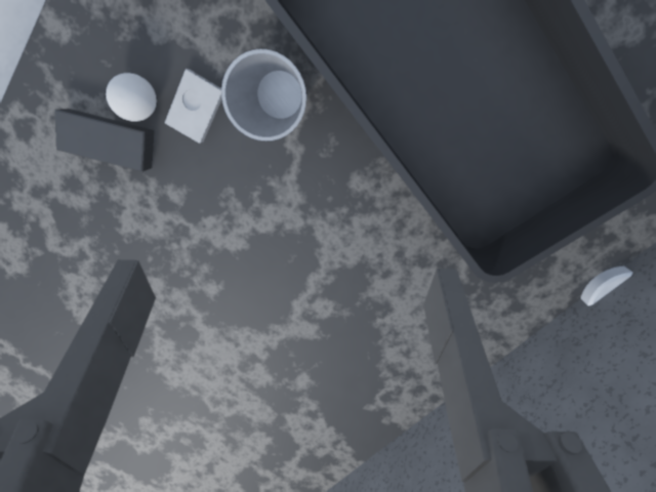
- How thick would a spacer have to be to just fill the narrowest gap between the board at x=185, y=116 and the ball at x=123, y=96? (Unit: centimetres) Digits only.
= 1.5
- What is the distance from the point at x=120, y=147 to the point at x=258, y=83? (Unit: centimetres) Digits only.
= 17.6
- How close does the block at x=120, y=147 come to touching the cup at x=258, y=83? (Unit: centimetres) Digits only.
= 12.5
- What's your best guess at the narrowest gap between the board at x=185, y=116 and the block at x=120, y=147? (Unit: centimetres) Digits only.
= 2.1
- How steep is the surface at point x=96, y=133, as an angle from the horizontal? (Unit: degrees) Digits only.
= 0
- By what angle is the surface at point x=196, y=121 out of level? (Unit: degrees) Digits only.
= 0
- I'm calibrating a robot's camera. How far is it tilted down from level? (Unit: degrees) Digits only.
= 67
